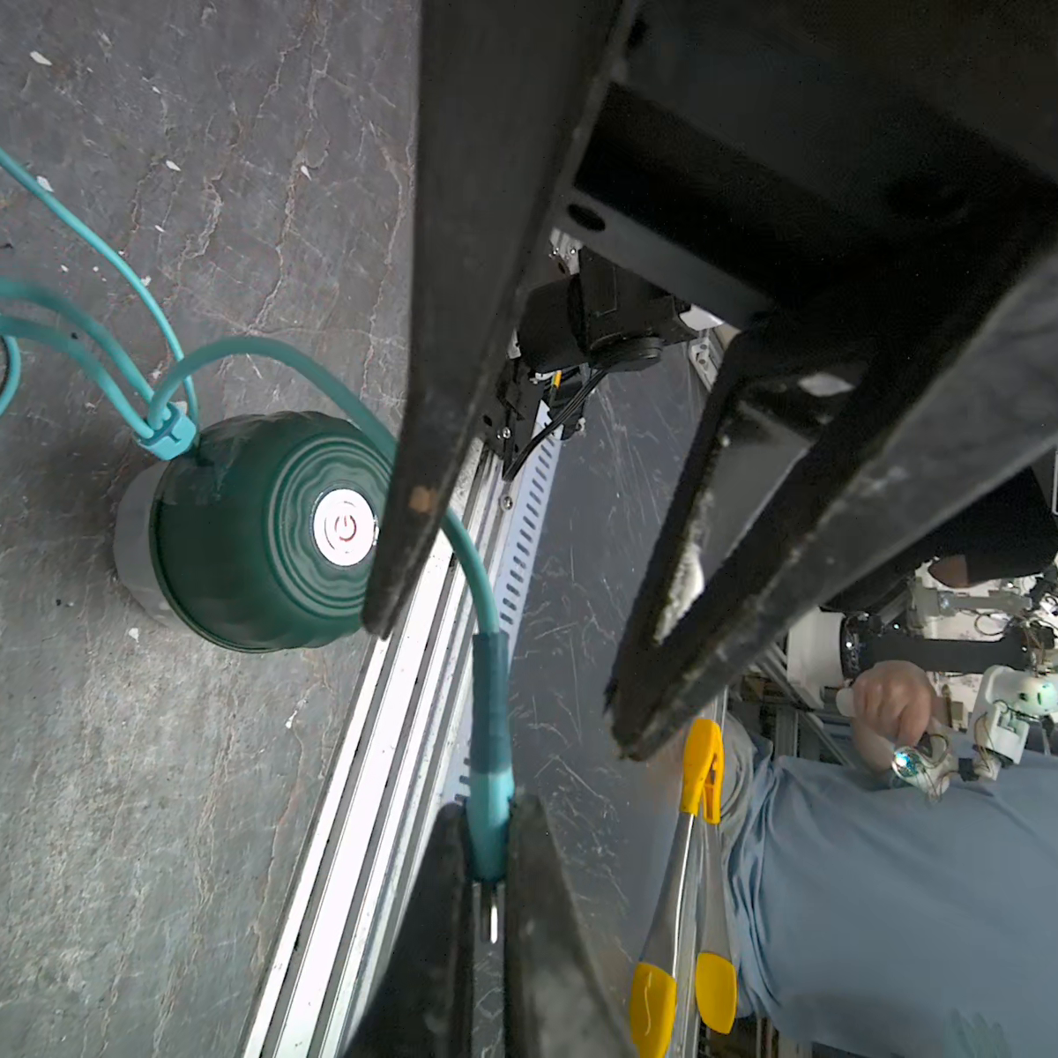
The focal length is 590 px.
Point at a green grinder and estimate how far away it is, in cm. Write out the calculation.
Pixel: (248, 526)
Edge pixels: (223, 645), (269, 414)
Span in the image = √((269 − 223)² + (645 − 414)²) = 236 px
Physical span ≈ 7.9 cm
Depth = focal length × physical span / span in the image = 590 × 7.9 / 236 = 19.8 cm
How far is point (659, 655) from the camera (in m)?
0.09
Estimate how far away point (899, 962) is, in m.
0.66
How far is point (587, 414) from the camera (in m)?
0.56
